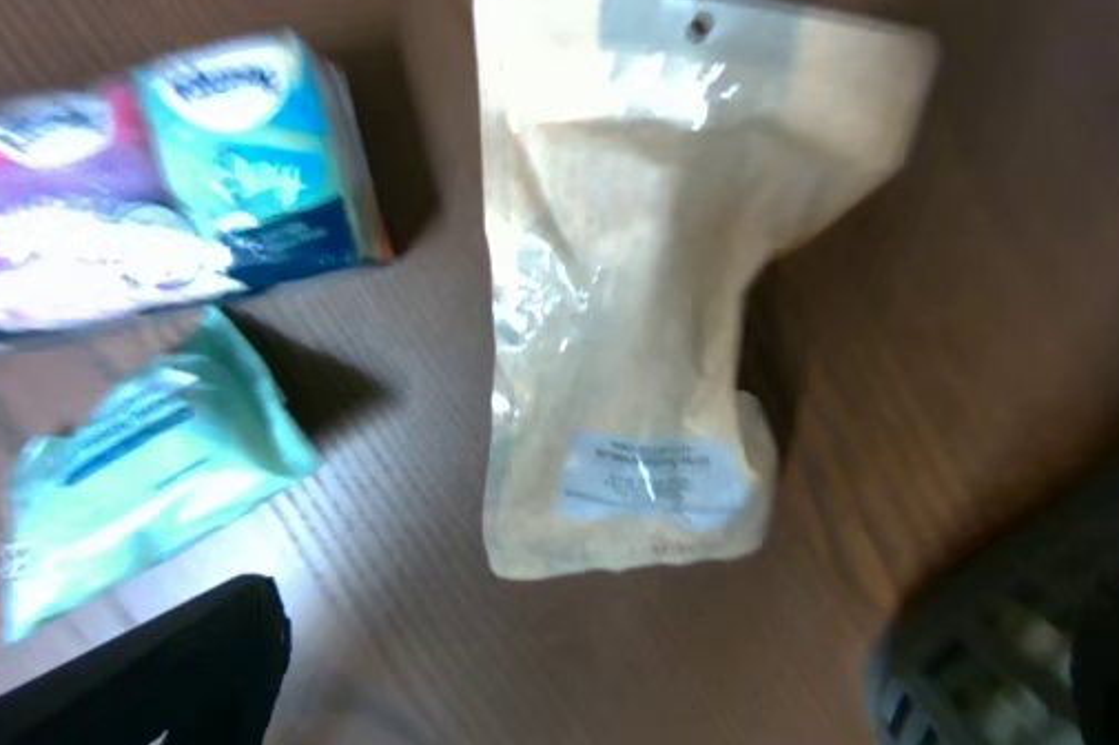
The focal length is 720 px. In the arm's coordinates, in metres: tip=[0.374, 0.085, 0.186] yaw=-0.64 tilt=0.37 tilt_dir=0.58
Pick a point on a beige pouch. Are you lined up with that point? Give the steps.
Beige pouch: pixel (701, 111)
Going straight down, the gripper lands at: (561, 398)
Error right in the picture ≈ 0.050 m
Error up in the picture ≈ 0.106 m
Picture right, in the arm's axes = (cos(yaw), sin(yaw)) = (cos(-0.64), sin(-0.64)) = (0.802, -0.597)
Picture up, in the arm's axes = (-sin(yaw), cos(yaw)) = (0.597, 0.802)
Move = error right × picture right + error up × picture up = 0.050 × (0.802, -0.597) + 0.106 × (0.597, 0.802) = (0.103, 0.055) m
Target = tip + move = (0.374, 0.085) + (0.103, 0.055) = (0.477, 0.140) m
Distance to move = √(0.103² + 0.055²) = 0.117 m
Lined up (within 0.02 m)? 0.117 ≥ 0.02, so no
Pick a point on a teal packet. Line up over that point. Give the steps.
Teal packet: pixel (189, 444)
Going straight down, the gripper lands at: (561, 398)
Error right in the picture ≈ -0.122 m
Error up in the picture ≈ -0.010 m
Picture right, in the arm's axes = (cos(yaw), sin(yaw)) = (cos(-0.64), sin(-0.64)) = (0.802, -0.597)
Picture up, in the arm's axes = (-sin(yaw), cos(yaw)) = (0.597, 0.802)
Move = error right × picture right + error up × picture up = -0.122 × (0.802, -0.597) + (-0.010) × (0.597, 0.802) = (-0.104, 0.065) m
Target = tip + move = (0.374, 0.085) + (-0.104, 0.065) = (0.270, 0.150) m
Distance to move = √((-0.104)² + 0.065²) = 0.123 m
Lined up already (within 0.02 m)? 0.123 ≥ 0.02, so no
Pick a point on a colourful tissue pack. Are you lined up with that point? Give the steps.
Colourful tissue pack: pixel (149, 189)
Going straight down, the gripper lands at: (561, 398)
Error right in the picture ≈ -0.126 m
Error up in the picture ≈ 0.071 m
Picture right, in the arm's axes = (cos(yaw), sin(yaw)) = (cos(-0.64), sin(-0.64)) = (0.802, -0.597)
Picture up, in the arm's axes = (-sin(yaw), cos(yaw)) = (0.597, 0.802)
Move = error right × picture right + error up × picture up = -0.126 × (0.802, -0.597) + 0.071 × (0.597, 0.802) = (-0.059, 0.132) m
Target = tip + move = (0.374, 0.085) + (-0.059, 0.132) = (0.315, 0.217) m
Distance to move = √((-0.059)² + 0.132²) = 0.145 m
Lined up (within 0.02 m)? 0.145 ≥ 0.02, so no
